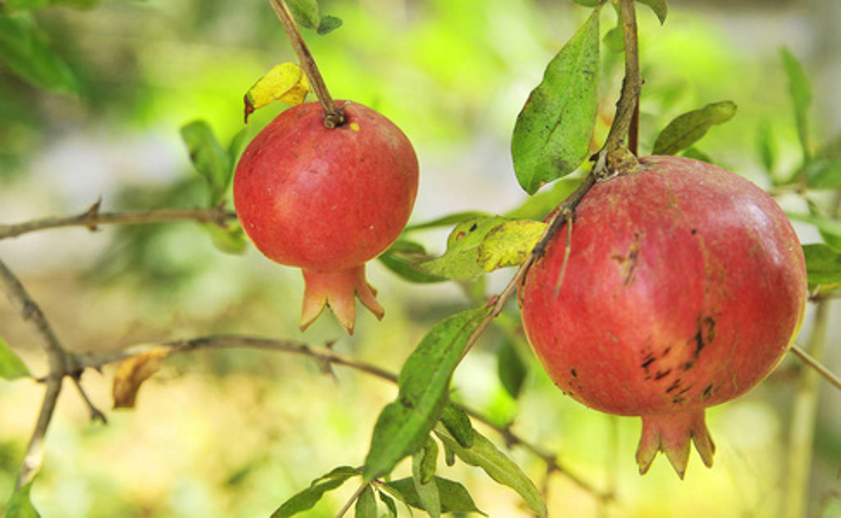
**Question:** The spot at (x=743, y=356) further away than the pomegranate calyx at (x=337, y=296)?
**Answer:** no

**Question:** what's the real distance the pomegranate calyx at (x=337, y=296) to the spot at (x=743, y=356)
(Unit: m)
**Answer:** 0.134 m

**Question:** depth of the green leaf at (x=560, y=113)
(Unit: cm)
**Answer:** 39.1 cm

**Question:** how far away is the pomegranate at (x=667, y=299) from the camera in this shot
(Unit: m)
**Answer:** 0.345 m

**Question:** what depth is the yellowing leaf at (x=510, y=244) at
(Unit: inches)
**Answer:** 14.6 in

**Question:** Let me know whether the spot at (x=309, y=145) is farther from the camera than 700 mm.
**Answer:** no

